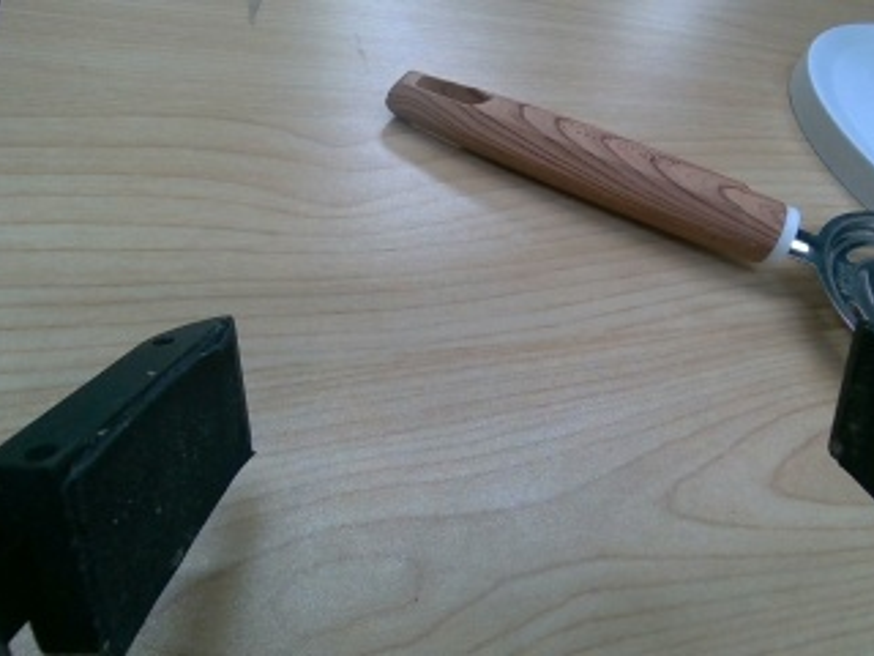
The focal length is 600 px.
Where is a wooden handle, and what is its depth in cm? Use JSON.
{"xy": [665, 192], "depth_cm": 16.1}
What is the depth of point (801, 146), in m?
0.229
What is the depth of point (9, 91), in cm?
15.3
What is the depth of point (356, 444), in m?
0.116
